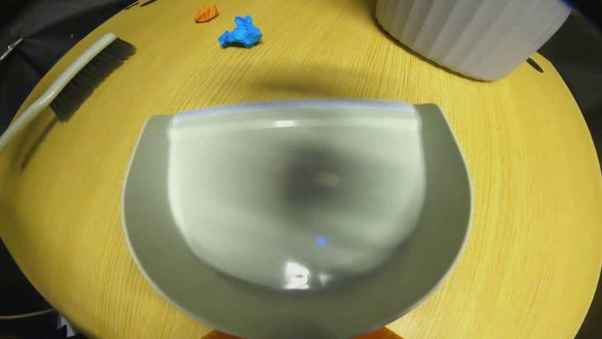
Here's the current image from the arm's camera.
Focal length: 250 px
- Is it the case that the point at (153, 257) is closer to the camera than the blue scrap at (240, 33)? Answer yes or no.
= Yes
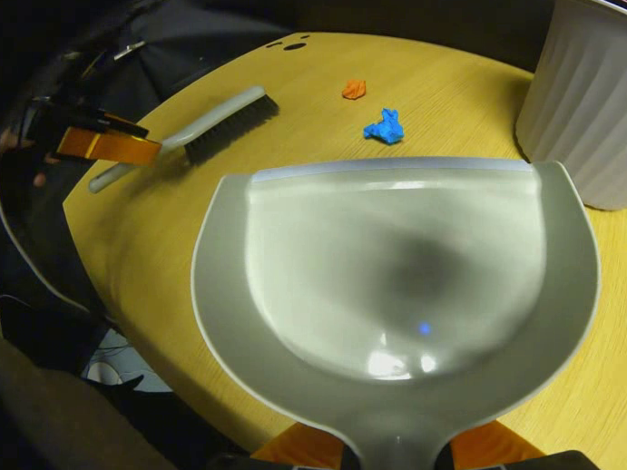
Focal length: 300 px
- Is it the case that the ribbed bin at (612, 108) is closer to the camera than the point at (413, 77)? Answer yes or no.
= Yes
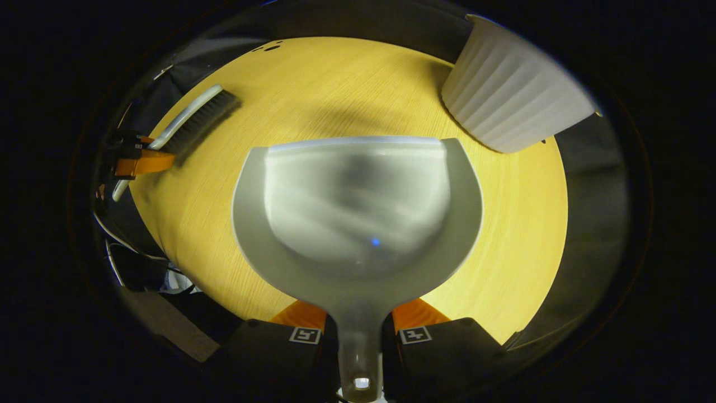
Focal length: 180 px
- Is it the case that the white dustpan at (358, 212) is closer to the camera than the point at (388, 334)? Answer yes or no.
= No
